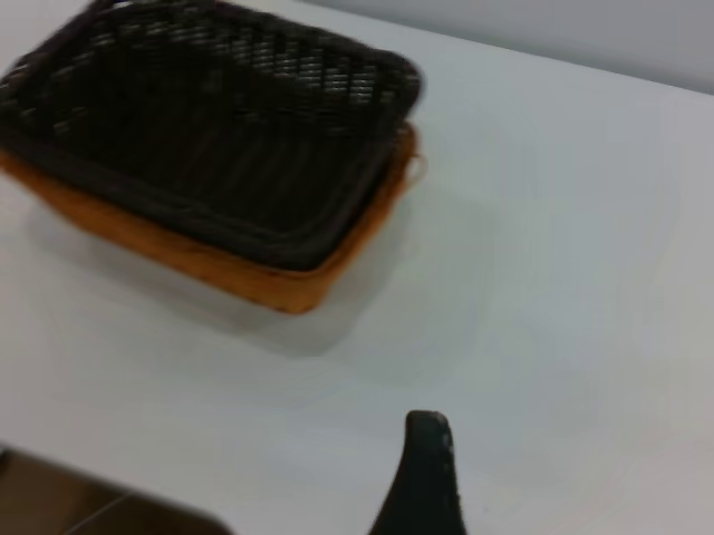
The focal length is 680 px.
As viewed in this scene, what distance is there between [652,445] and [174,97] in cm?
49.3

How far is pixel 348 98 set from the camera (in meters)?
0.562

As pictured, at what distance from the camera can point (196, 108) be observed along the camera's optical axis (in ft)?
2.069

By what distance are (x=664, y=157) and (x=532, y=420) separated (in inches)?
11.33

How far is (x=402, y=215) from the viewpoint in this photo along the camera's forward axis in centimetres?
56.9

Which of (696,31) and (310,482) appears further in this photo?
(696,31)

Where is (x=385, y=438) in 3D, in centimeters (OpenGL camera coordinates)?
(2.3, -11.2, -45.9)

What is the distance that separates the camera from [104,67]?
602 millimetres

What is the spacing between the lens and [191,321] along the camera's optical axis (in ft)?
1.693

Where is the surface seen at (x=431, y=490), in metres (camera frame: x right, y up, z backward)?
(0.011, -0.031, -0.097)

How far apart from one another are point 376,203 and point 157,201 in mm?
152

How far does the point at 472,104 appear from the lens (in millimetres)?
641

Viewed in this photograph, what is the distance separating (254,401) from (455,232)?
0.213 metres

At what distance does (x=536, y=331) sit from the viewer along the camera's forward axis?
1.655ft

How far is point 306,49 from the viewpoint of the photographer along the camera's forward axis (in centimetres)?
55.0

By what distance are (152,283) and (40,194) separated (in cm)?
10.8

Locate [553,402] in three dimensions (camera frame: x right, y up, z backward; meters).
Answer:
(0.140, -0.090, -0.473)

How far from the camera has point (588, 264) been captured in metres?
0.538

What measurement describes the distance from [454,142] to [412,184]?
6.8cm
